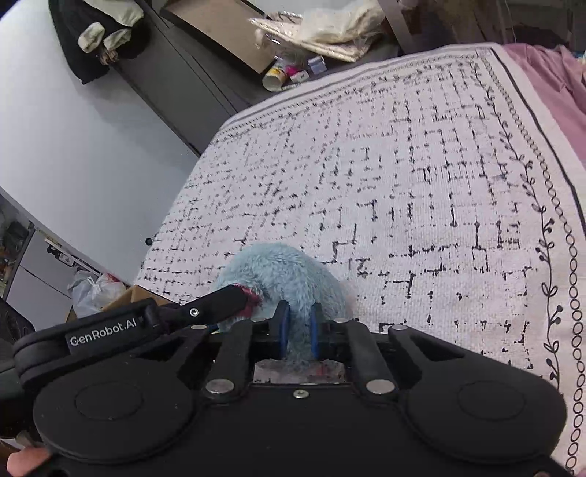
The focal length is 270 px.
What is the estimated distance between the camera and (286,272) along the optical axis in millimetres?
159

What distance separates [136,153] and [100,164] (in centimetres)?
24.0

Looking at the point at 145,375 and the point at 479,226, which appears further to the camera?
the point at 479,226

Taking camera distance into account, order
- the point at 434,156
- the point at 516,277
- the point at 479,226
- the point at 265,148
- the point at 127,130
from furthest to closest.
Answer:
the point at 127,130 → the point at 265,148 → the point at 434,156 → the point at 479,226 → the point at 516,277

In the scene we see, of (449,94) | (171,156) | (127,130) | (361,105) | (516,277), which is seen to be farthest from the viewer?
(171,156)

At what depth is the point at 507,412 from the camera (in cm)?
3.7

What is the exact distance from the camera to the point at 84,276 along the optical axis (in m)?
1.208

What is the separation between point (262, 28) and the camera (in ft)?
2.066

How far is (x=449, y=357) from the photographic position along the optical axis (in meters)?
0.067

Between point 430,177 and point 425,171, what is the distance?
1.1cm

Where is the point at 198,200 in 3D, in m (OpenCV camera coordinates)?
(-0.197, -0.080, 0.497)

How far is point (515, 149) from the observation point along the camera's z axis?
0.721 ft

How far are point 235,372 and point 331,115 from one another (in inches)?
17.85

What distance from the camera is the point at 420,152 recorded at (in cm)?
28.4

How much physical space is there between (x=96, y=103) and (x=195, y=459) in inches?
65.74

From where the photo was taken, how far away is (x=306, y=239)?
301 mm

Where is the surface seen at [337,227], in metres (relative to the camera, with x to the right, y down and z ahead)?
(0.039, -0.016, 0.287)

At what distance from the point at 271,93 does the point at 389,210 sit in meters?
0.667

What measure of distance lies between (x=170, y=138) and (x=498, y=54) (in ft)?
5.534

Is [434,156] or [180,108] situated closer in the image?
[434,156]

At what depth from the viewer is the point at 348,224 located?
28.0 centimetres

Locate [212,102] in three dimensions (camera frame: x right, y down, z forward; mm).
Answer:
(-464, -736, 1255)

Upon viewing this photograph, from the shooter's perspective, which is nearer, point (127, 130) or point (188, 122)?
point (127, 130)
